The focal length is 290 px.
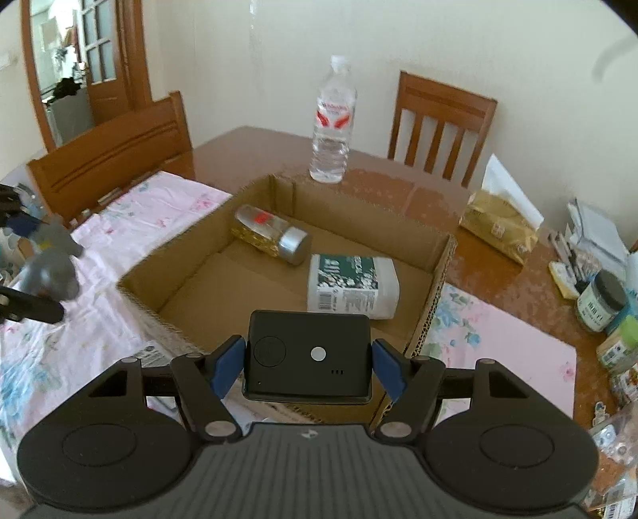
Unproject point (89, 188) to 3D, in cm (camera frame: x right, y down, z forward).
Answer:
(-45.9, -17.9, 47.8)

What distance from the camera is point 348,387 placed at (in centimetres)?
12.5

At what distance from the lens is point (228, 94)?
1402mm

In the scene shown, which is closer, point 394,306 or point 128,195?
point 394,306

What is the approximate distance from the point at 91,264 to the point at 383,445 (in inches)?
17.54

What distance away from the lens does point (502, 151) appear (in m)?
0.939

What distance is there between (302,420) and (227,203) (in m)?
0.261

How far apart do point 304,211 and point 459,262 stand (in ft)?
0.761

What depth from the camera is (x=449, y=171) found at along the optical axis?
104.5 centimetres

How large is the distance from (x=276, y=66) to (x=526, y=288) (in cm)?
138.6

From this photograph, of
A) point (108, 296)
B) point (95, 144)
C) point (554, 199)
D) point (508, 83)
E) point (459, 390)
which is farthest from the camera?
point (554, 199)

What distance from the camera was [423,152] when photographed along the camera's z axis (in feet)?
3.515

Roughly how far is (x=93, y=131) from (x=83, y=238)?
25.6 centimetres

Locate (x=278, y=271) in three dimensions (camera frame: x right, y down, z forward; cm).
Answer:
(-3.5, -0.3, 34.2)

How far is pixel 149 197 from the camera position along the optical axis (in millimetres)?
460

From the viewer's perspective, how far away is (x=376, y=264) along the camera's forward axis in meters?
0.292

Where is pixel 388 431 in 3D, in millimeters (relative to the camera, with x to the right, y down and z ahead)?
(17, 34, 56)

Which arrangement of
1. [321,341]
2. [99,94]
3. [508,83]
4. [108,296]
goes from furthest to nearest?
1. [99,94]
2. [508,83]
3. [108,296]
4. [321,341]

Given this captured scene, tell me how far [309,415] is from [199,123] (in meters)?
1.947

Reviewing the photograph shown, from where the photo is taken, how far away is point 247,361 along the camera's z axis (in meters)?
0.130

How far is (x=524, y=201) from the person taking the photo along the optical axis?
12.95 inches

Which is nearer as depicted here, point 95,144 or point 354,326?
point 354,326

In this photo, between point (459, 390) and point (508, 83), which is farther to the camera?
point (508, 83)
